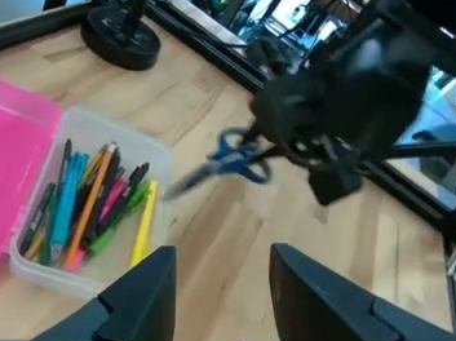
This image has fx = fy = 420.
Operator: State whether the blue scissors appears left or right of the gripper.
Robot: right
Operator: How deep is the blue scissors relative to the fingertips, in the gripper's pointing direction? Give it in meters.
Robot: roughly 0.352 meters
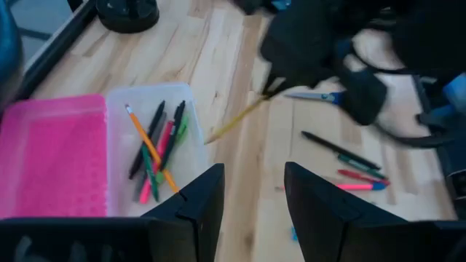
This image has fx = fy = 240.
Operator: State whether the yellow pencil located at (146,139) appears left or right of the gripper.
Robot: left
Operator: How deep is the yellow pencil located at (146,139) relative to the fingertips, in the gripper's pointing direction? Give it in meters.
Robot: roughly 0.231 meters
